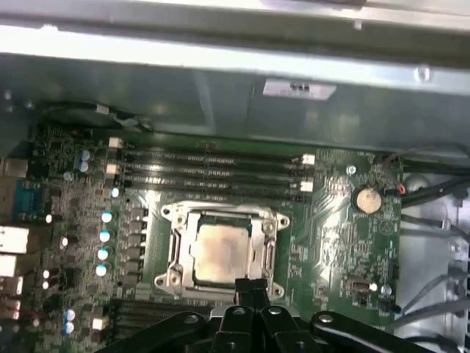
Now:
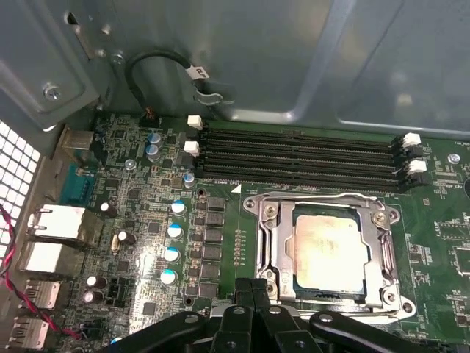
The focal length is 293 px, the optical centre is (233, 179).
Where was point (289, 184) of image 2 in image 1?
[200, 194]
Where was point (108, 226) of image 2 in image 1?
[56, 229]
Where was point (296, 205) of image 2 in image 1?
[202, 215]
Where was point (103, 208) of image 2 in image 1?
[48, 220]
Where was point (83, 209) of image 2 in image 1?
[28, 230]
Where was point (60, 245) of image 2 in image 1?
[14, 257]
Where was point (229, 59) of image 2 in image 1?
[129, 105]
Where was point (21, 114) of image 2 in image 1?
out of view
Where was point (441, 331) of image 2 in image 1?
[300, 307]
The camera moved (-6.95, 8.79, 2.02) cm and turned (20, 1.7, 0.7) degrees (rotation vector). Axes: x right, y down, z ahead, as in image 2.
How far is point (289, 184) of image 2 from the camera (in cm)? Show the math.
Match in image 1: (200, 194)
Lens distortion: small
Without the rotation = (200, 194) rotated by (-20, -1.7, -0.7) degrees = (189, 304)
Disparity in y = 304 - 184 = 120 px
Pixels from centre = 304 - 179 = 125 px
Depth = (focal length × move down - pixels from centre × move ahead) / disparity = (293 × 8.79 - 125 × 2.02) / 120 = (2575.47 - 252.5) / 120 = 2322.97 / 120 = 19.4 cm
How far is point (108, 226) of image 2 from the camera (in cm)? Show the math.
Match in image 1: (56, 229)
Lens distortion: small
Without the rotation = (56, 229) rotated by (-20, -1.7, -0.7) degrees = (20, 351)
Disparity in y = 351 - 226 = 125 px
Pixels from centre = 351 - 179 = 172 px
Depth = (focal length × move down - pixels from centre × move ahead) / disparity = (293 × 8.79 - 172 × 2.02) / 125 = (2575.47 - 347.44) / 125 = 2228.03 / 125 = 17.8 cm
